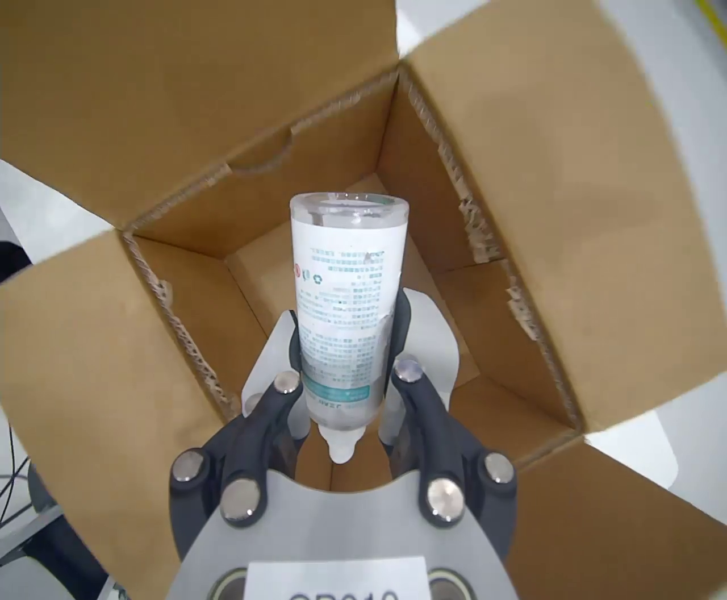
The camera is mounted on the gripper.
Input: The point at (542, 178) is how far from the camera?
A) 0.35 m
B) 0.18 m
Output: B) 0.18 m
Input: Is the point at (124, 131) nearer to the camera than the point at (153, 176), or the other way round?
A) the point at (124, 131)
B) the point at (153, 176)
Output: A) the point at (124, 131)
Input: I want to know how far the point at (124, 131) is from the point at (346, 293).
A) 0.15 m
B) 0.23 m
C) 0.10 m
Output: A) 0.15 m
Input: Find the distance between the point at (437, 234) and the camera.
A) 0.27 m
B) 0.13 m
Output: A) 0.27 m
